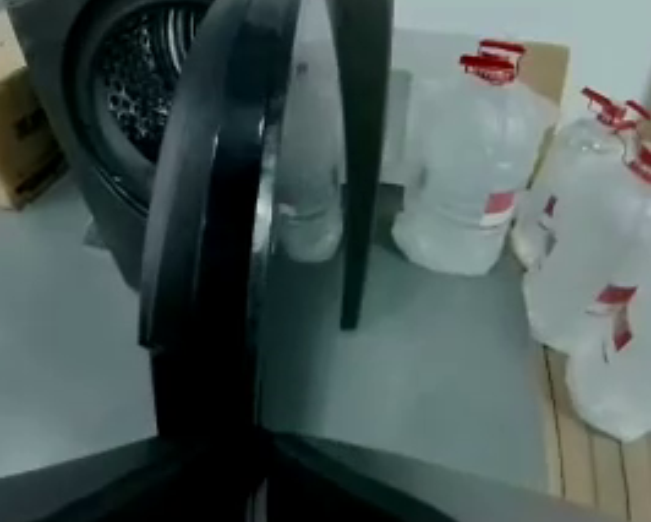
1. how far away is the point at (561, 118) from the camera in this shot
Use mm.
about 1123 mm
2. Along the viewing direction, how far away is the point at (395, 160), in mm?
about 1156 mm
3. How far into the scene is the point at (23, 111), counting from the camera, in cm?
about 102.5 cm
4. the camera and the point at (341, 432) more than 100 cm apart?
no
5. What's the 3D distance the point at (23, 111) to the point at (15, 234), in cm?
about 47.2 cm
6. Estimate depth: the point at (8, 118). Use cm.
about 97.3 cm
